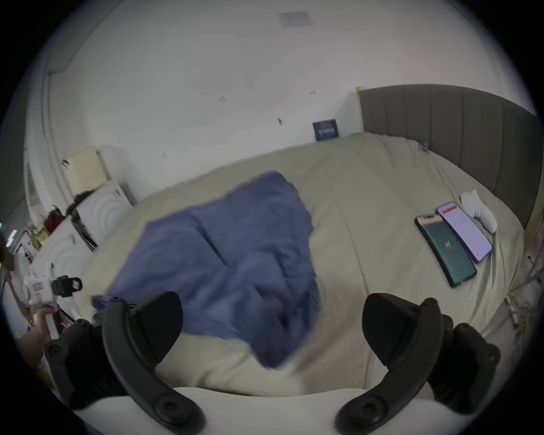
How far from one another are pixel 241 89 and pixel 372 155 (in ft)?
3.037

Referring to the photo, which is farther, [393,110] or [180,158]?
[180,158]

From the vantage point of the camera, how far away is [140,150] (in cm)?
103.5

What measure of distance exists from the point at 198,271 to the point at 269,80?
1.158 m

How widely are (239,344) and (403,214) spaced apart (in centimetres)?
38.0

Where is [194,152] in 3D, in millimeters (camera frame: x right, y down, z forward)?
(-601, -502, 1090)

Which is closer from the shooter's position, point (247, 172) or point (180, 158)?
point (247, 172)

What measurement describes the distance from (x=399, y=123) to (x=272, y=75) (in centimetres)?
83.0

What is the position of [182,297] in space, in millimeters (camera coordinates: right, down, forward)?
(-170, 153, 253)

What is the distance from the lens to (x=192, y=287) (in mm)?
269

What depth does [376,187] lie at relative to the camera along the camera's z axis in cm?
35.8

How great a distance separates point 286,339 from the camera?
163 mm

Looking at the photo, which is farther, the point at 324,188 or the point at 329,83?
the point at 329,83

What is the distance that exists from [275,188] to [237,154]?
2.681 feet

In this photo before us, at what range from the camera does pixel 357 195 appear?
0.357 meters

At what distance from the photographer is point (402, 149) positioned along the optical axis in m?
0.458

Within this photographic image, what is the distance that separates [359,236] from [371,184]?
7.75 inches

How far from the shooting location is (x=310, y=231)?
1.025 ft

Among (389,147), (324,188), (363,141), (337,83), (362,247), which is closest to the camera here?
(362,247)

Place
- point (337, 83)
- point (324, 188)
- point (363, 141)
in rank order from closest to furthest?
point (324, 188) → point (363, 141) → point (337, 83)

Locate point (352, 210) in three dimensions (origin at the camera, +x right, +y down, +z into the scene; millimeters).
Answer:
(175, -15, 322)

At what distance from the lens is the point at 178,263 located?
33.0cm

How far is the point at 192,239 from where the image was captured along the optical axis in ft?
1.243
